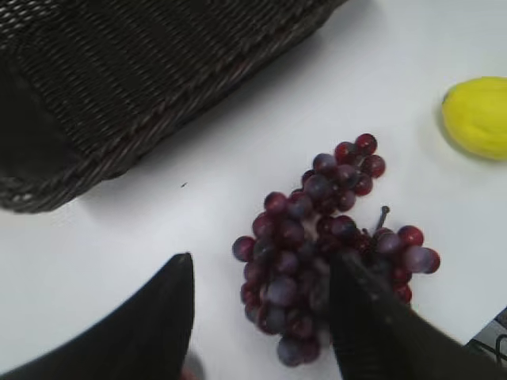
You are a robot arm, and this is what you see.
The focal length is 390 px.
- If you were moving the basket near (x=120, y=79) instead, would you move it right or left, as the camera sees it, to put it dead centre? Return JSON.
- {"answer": "right"}
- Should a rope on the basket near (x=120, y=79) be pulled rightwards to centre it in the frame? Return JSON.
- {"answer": "yes"}
